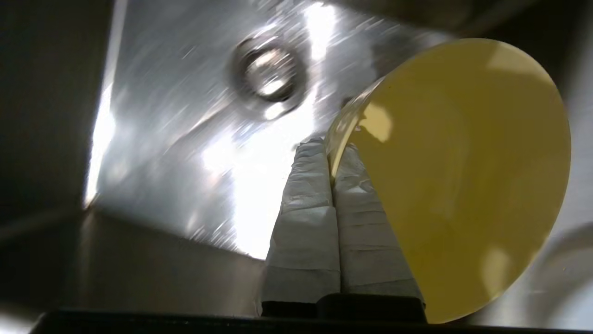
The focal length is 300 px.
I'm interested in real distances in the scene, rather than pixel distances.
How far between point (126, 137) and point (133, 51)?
0.128 metres

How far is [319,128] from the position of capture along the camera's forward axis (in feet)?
1.401

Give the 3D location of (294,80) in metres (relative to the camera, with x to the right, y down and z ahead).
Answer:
(-0.006, -0.124, 0.421)

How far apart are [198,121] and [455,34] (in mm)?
377

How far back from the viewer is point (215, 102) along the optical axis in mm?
438

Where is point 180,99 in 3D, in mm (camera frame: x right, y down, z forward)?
(-176, -103, 442)

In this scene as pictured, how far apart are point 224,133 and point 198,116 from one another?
0.047m

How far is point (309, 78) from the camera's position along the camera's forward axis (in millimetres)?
419

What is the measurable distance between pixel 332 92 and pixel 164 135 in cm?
25.9

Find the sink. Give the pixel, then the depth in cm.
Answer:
[185, 162], 45.0 cm

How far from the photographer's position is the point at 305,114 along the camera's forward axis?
1.398ft

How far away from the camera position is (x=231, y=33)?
1.386 feet

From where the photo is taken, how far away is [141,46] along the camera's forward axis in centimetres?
43.8

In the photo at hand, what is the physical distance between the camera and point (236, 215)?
44.8 cm

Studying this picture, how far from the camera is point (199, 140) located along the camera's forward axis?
44.6 cm
